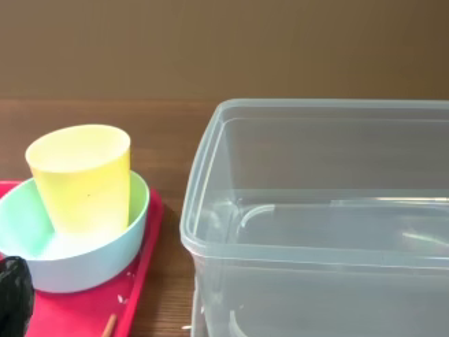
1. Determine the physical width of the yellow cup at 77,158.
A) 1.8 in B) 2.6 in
B
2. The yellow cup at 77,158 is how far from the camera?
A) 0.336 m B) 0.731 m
A
